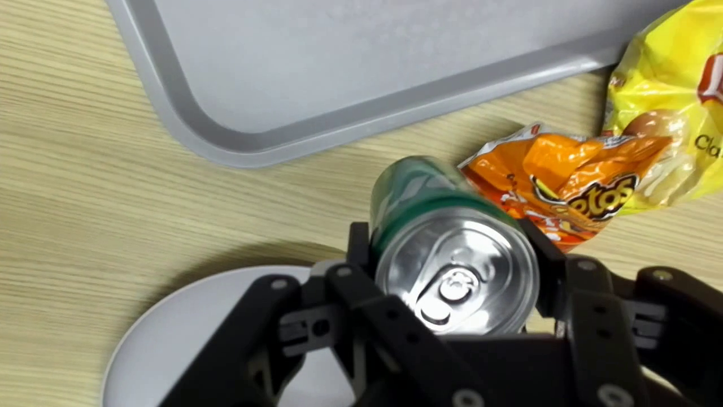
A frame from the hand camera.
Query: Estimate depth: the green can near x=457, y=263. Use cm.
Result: 13.9 centimetres
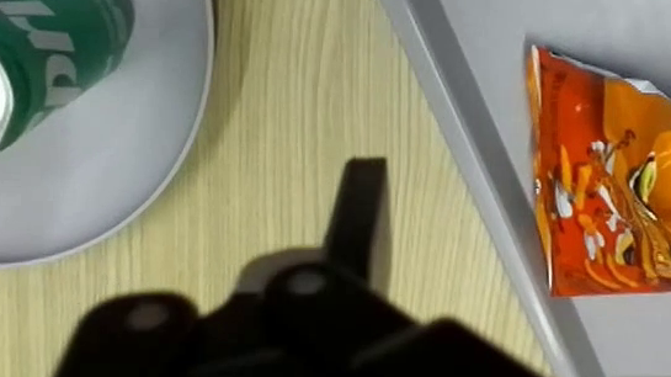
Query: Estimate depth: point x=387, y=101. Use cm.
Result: 41.6 centimetres
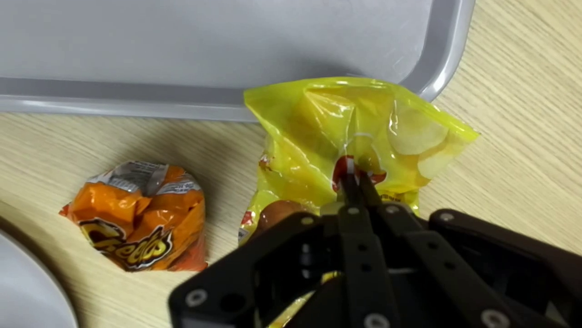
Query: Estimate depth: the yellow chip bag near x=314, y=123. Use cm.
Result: 16.9 centimetres
